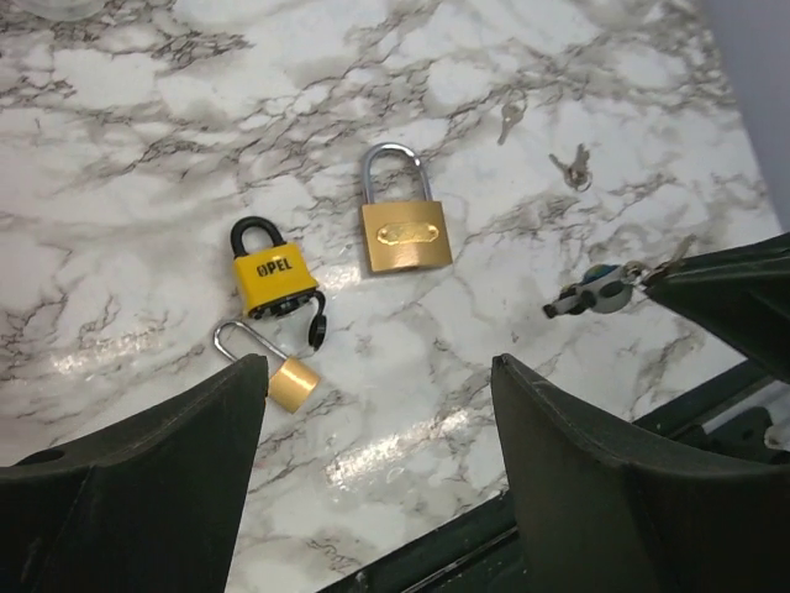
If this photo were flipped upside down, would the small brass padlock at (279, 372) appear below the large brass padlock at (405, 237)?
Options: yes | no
no
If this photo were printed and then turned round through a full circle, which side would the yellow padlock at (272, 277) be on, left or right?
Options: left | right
left
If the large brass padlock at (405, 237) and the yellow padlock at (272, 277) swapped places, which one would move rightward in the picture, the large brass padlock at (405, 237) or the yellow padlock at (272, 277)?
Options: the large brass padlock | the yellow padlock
the yellow padlock
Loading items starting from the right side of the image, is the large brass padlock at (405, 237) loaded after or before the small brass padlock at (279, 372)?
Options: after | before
before
